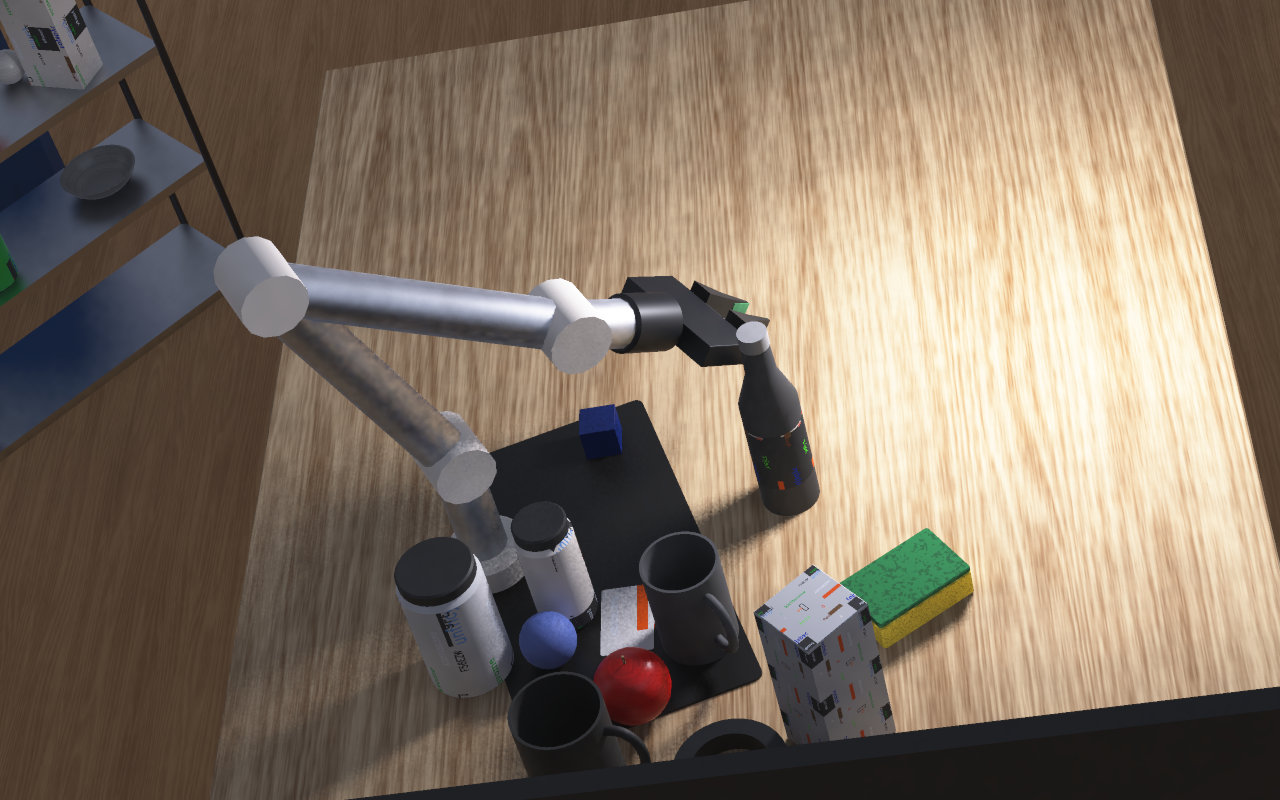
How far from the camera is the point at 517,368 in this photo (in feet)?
9.242

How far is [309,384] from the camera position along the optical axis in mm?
2870

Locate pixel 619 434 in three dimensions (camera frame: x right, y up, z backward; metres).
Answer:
(-0.022, -0.037, -2.686)

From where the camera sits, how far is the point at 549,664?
246.3 centimetres

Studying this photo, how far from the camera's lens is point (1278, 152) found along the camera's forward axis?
3.918m

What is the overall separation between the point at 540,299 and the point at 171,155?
1.859 m

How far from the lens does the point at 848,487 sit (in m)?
2.585

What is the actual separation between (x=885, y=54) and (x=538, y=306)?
87.8 cm

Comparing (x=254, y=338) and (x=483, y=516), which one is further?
(x=254, y=338)

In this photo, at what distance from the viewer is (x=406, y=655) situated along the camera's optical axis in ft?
8.359

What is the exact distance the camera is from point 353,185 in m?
3.116

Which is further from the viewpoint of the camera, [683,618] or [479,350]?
[479,350]

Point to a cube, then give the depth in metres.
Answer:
(600, 431), 2.659 metres

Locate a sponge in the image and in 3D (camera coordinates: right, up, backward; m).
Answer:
(910, 585), at (0.259, -0.178, -2.426)

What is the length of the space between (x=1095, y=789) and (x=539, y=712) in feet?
2.156

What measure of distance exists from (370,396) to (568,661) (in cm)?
34.1

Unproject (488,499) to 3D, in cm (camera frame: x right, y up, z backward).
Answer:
(-15.1, -9.9, -252.5)

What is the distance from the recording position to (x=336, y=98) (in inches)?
128.07
